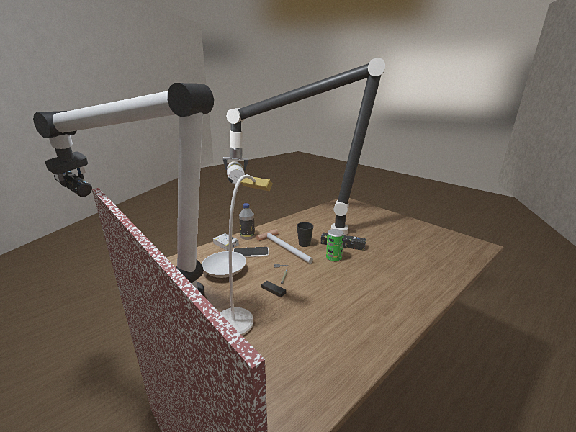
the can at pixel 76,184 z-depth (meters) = 1.02
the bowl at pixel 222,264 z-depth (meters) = 1.19
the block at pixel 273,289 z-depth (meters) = 1.03
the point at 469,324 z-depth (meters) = 1.97
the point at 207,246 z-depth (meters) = 1.34
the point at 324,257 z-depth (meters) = 1.25
